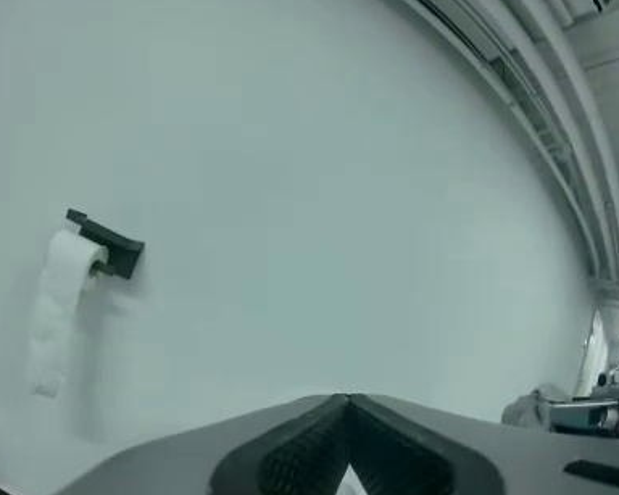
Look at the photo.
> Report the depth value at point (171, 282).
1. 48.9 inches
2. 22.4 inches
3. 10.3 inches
2.
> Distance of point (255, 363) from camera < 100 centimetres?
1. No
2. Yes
2.
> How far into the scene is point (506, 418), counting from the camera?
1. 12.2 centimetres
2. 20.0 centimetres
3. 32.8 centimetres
2.
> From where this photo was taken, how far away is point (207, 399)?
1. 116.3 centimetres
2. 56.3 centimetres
2.
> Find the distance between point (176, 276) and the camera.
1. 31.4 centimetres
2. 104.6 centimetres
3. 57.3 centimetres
3.
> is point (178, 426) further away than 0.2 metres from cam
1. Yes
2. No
1.
